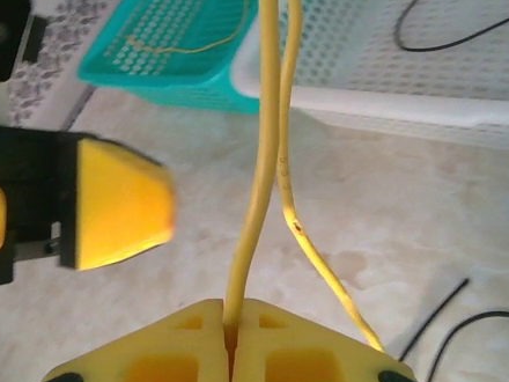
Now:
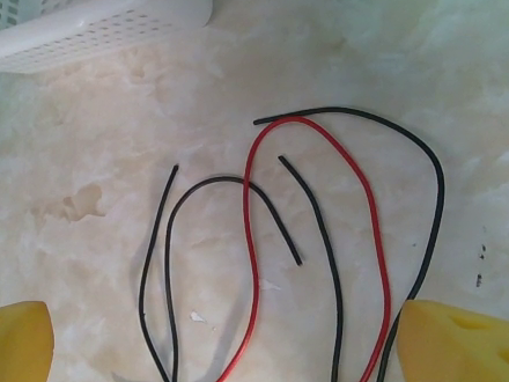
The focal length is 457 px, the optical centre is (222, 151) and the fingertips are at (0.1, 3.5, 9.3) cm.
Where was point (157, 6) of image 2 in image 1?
out of view
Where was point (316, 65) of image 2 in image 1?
out of view
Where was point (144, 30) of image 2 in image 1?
[491, 137]
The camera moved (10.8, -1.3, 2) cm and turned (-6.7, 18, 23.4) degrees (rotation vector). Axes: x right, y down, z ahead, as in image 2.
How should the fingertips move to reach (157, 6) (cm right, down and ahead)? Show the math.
In image 1: out of view, so can't triangulate
Depth by eye ≈ 26.1 cm
Right of the camera = (x - centre x) · depth / focal length = (157 - 222) · 26.1 / 457 = -3.7 cm
Down from the camera = (y - centre y) · depth / focal length = (6 - 151) · 26.1 / 457 = -8.3 cm
From the fingertips = (right, down, depth) - fingertips = (-3.7, -8.3, 26.1) - (0.1, 3.5, 9.3) = (-3.8, -11.8, 16.8) cm
Would the fingertips close on that exact spot? no
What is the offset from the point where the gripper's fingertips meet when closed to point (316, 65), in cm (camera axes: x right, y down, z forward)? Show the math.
In image 1: out of view, so can't triangulate
Depth by eye ≈ 28.8 cm
Right of the camera = (x - centre x) · depth / focal length = (316 - 222) · 28.8 / 457 = 5.9 cm
Down from the camera = (y - centre y) · depth / focal length = (65 - 151) · 28.8 / 457 = -5.4 cm
From the fingertips = (right, down, depth) - fingertips = (5.9, -5.4, 28.8) - (0.1, 3.5, 9.3) = (5.8, -8.9, 19.5) cm
Would the fingertips close on that exact spot? no
